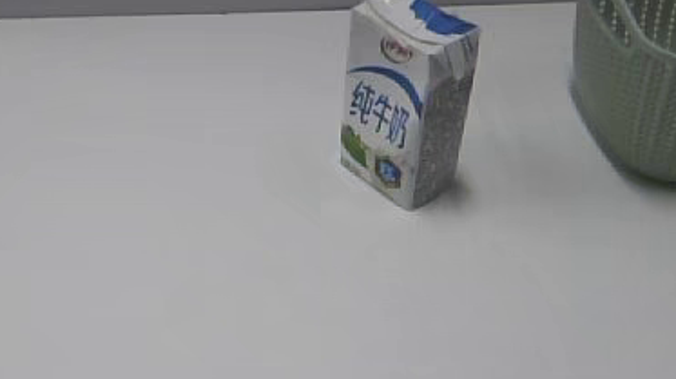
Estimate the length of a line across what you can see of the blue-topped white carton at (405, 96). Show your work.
Actual size ≈ 6.8 cm
Opposite edges: (346, 91), (466, 103)
Size in the image = √((466 − 346)² + (103 − 91)²) = 121 px
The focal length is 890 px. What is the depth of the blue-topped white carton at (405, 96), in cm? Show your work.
Depth = focal length × actual size ÷ size in the image = 890 × 6.8 ÷ 121 = 50.0 cm
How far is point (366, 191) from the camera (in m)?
0.534
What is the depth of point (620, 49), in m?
0.498
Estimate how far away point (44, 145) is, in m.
0.570
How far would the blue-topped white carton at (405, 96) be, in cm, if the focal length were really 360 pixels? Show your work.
Depth = focal length × actual size ÷ size in the image = 360 × 6.8 ÷ 121 = 20.2 cm
